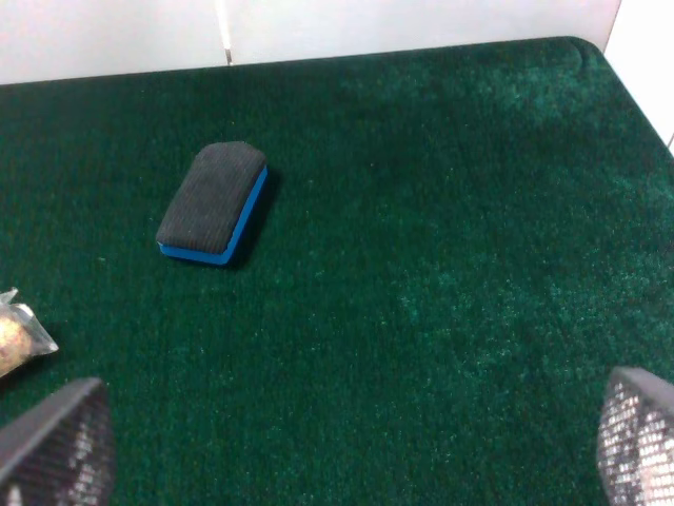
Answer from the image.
The eraser - right of the hand or not? Return a boolean.
False
what's the forward distance to the eraser from the fingertips along the approach axis
(in cm) A rough figure will do. Leave out the unit.
36
